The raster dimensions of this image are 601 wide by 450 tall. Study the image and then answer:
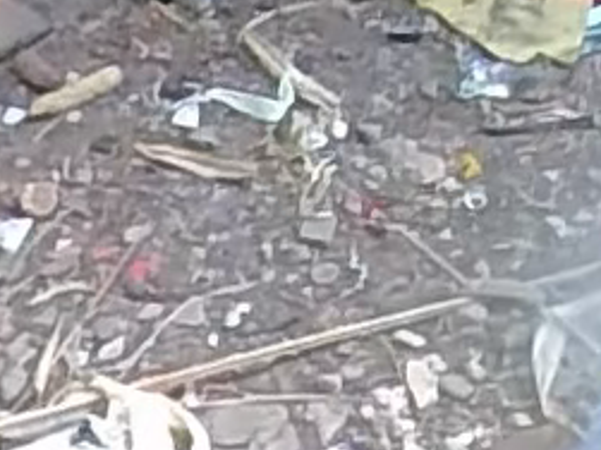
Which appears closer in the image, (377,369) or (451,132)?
(377,369)

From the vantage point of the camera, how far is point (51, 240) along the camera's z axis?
1.464 meters

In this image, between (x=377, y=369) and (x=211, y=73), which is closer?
(x=377, y=369)

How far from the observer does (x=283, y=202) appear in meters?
1.465

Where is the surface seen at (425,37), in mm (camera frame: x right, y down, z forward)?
(152, -230, 1690)

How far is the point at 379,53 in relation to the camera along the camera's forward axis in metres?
1.659

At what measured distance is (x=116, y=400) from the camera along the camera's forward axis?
119.5 cm

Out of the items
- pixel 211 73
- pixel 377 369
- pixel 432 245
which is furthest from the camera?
pixel 211 73

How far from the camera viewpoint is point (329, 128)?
1546mm

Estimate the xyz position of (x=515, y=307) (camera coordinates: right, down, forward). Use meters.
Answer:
(0.200, 0.077, 1.285)

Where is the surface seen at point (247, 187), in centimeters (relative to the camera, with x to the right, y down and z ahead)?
(-5.5, -4.0, 148.5)

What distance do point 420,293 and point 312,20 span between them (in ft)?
1.716

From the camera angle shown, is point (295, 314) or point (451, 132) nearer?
point (295, 314)

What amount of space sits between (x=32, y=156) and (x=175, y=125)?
0.161 meters

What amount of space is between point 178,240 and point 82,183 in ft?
0.491

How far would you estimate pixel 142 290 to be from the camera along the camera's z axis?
4.491 feet

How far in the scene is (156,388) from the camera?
1.235 m

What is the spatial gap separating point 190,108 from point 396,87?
0.238 m

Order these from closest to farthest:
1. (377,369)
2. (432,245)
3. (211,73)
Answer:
(377,369), (432,245), (211,73)

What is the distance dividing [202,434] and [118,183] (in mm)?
436

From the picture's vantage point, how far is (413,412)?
1193 millimetres

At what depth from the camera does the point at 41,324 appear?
1332 millimetres

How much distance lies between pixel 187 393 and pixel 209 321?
99 mm
